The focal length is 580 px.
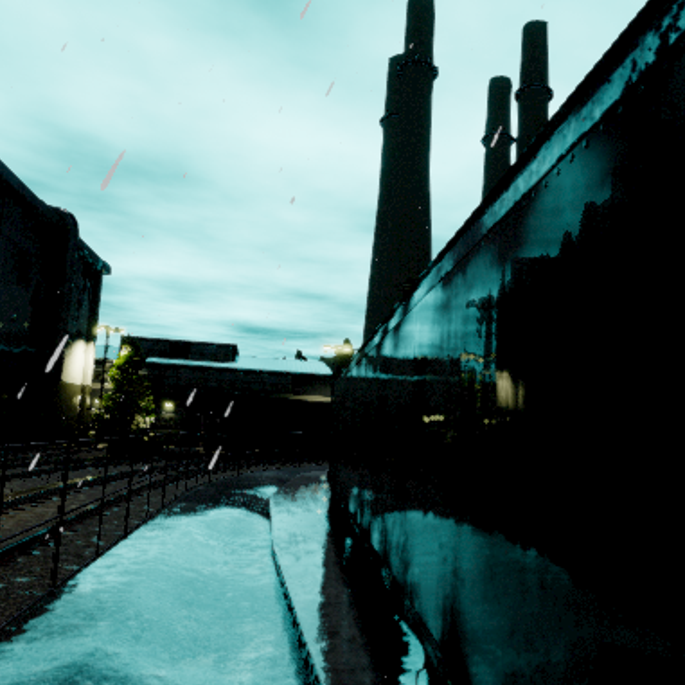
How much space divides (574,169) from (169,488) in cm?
2064

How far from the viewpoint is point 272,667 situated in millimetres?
6772

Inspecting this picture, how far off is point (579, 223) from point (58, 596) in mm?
8952

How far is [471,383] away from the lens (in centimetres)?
329

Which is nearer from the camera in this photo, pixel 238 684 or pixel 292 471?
pixel 238 684

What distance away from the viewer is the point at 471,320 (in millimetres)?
3390

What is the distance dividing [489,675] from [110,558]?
32.0ft

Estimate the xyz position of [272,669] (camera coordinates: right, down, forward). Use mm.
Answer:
(-784, 3849, 6724)

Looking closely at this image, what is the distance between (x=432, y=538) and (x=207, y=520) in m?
12.4

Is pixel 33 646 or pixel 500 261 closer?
pixel 500 261

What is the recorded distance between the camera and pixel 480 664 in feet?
9.00

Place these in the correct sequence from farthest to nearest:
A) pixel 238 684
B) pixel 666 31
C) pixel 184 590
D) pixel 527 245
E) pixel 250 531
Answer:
1. pixel 250 531
2. pixel 184 590
3. pixel 238 684
4. pixel 527 245
5. pixel 666 31

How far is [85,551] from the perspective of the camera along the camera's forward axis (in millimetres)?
10892

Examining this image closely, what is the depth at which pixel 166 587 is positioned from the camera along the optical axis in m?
9.32

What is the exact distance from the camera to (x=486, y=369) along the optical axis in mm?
3044

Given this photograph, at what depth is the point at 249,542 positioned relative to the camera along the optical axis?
14.1 meters

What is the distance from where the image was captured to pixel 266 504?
20233mm

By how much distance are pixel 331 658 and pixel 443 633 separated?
115 inches

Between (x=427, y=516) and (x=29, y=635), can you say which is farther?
(x=29, y=635)

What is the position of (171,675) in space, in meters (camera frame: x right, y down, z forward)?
(-1.85, 3.70, 6.50)

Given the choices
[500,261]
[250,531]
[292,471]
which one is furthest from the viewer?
[292,471]

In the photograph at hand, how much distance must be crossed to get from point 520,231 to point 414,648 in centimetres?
524

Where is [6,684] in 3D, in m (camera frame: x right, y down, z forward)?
(-3.14, 3.26, 5.75)
